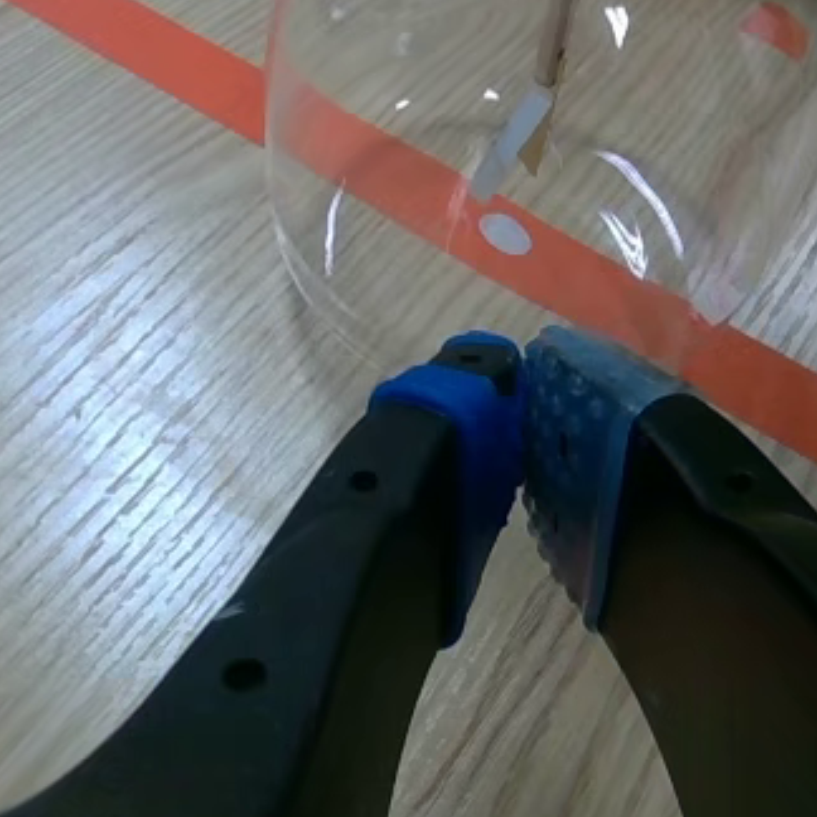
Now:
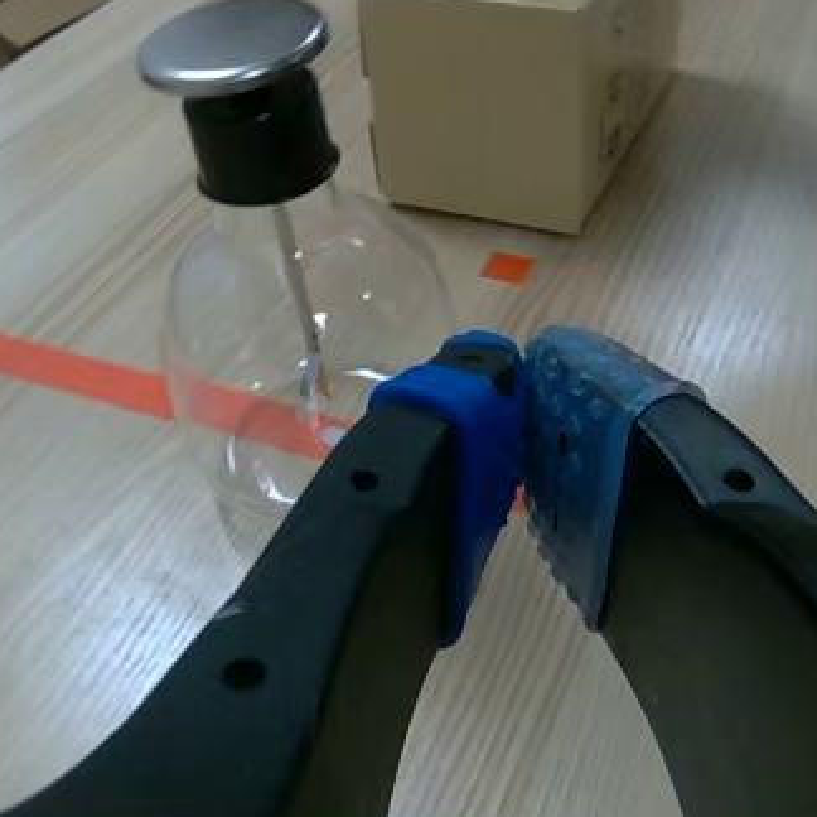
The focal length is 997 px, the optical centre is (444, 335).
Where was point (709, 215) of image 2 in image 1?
out of view
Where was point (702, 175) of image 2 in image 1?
out of view
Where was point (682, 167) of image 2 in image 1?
out of view
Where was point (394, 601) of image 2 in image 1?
on the gripper
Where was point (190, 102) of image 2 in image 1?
out of view
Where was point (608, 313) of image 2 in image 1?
out of view
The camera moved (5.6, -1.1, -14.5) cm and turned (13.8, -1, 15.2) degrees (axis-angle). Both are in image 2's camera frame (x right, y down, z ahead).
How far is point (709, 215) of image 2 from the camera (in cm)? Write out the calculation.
Match in image 1: out of view, so can't triangulate
Estimated depth ≈ 44.1 cm
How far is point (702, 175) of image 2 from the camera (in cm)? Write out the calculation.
Match in image 1: out of view, so can't triangulate
Estimated depth ≈ 46.7 cm
